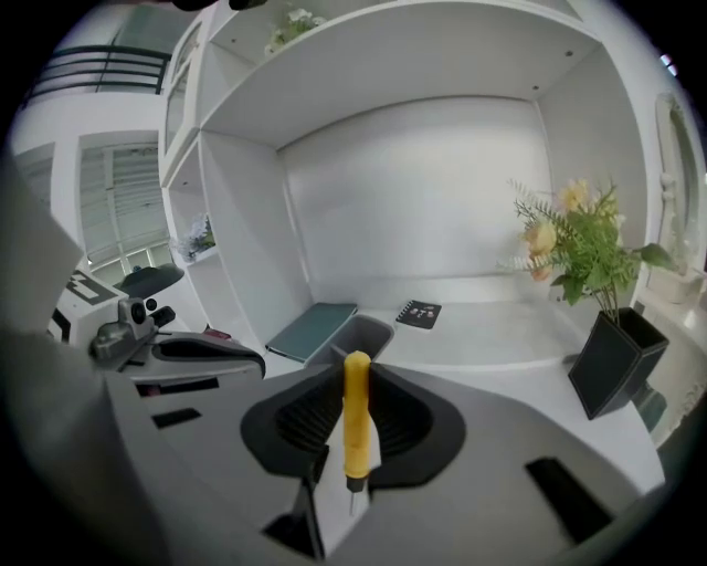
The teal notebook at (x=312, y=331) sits 15.3 inches from the camera.
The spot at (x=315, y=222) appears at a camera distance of 18.0 inches.
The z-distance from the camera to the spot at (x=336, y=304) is 19.7 inches.
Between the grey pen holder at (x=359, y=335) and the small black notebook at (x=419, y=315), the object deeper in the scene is the small black notebook.
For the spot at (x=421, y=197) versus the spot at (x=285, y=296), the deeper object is the spot at (x=285, y=296).
